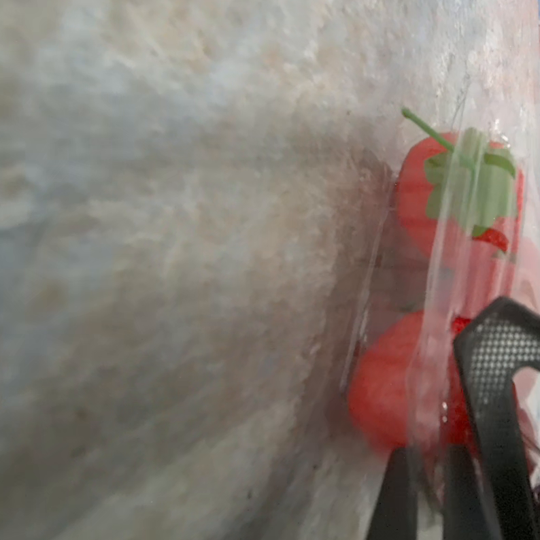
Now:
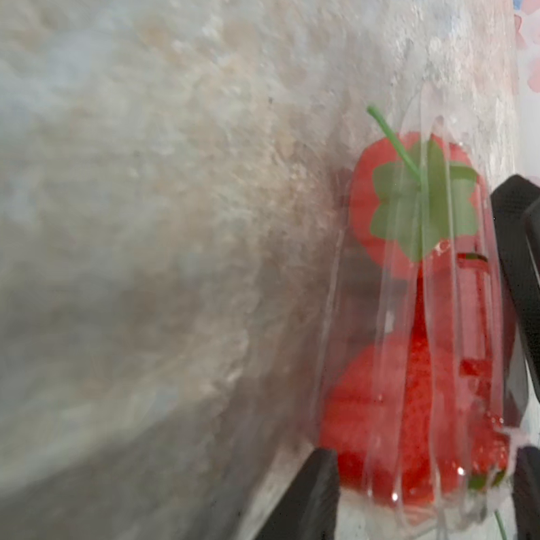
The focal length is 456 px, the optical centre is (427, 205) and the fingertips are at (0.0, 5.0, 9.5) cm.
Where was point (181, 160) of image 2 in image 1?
[287, 164]
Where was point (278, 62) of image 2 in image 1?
[354, 78]
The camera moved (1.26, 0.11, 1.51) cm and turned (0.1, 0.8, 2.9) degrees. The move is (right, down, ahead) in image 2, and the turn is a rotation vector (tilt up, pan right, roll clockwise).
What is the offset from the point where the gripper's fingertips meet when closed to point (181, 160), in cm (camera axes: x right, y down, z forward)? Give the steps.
Same point in image 1: (287, 164)
Lens distortion: small
Corrected for the turn = (287, 164) rotated by (-0.1, -0.8, -2.9) degrees = (278, 172)
Parallax in x = 278 - 181 = 97 px
Pixels from centre = 278 - 427 = -149 px
Depth = (focal length × move right - pixels from centre × move ahead) / parallax = (456 × 1.26 - (-149) × 1.51) / 97 = (574.56 - (-224.99)) / 97 = 799.55 / 97 = 8.2 cm
Right of the camera = (x - centre x) × depth / focal length = (181 - 427) × 8.2 / 456 = -4.4 cm
Down from the camera = (y - centre y) × depth / focal length = (160 - 205) × 8.2 / 456 = -0.8 cm
Offset = (right, down, depth) - fingertips = (-4.4, -0.8, 8.2) - (0.0, 5.0, 9.5) = (-4.4, -5.8, -1.3) cm
Between the fingers? no
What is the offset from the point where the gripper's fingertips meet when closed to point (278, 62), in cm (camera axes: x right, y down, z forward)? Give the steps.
Same point in image 1: (354, 78)
Lens distortion: small
Corrected for the turn = (354, 78) rotated by (-0.1, -0.8, -2.9) degrees = (341, 83)
Parallax in x = 341 - 278 = 63 px
Pixels from centre = 341 - 427 = -86 px
Depth = (focal length × move right - pixels from centre × move ahead) / parallax = (456 × 1.26 - (-86) × 1.51) / 63 = (574.56 - (-129.86)) / 63 = 704.42 / 63 = 11.2 cm
Right of the camera ≈ -3.7 cm
Down from the camera ≈ -3.3 cm
Offset = (right, down, depth) - fingertips = (-3.7, -3.3, 11.2) - (0.0, 5.0, 9.5) = (-3.7, -8.3, 1.7) cm
Between the fingers? no
